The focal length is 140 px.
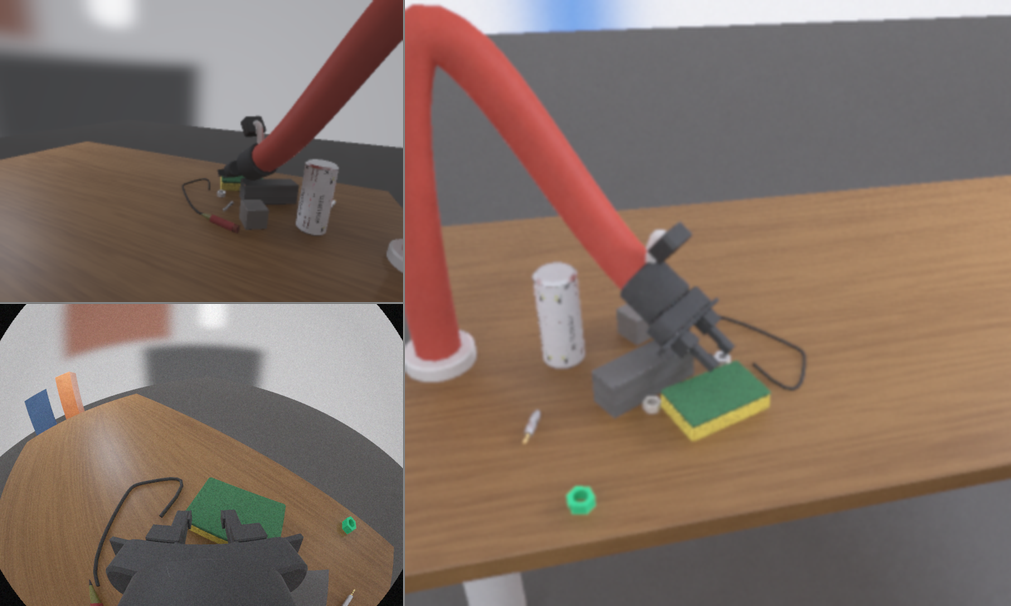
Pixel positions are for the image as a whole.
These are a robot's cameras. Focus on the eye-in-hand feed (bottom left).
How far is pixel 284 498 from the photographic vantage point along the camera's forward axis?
196mm

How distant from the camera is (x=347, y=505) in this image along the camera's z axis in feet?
2.43

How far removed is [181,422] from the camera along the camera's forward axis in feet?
1.31

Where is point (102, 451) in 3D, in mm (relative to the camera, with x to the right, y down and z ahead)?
(-235, -10, 286)

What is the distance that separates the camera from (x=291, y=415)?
2263mm

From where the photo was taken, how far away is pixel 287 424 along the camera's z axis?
6.222 ft

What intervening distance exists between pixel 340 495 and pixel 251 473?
4.538 ft

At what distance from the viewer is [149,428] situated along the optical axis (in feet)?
1.21

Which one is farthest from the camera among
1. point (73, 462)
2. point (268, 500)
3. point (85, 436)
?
point (85, 436)

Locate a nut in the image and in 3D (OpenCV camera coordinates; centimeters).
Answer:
[346,525], at (23.3, 11.3, 12.5)

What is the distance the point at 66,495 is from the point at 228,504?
0.939 ft

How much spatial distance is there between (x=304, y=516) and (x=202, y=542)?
15.5 cm

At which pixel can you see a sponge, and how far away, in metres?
[233,499], 0.168 metres

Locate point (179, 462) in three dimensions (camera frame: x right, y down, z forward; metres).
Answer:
(-0.040, 0.013, 0.262)

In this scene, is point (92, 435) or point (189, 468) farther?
point (92, 435)

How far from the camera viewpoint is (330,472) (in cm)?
108.4

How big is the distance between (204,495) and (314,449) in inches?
73.45

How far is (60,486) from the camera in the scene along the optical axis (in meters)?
0.19

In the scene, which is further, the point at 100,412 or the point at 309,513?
the point at 100,412
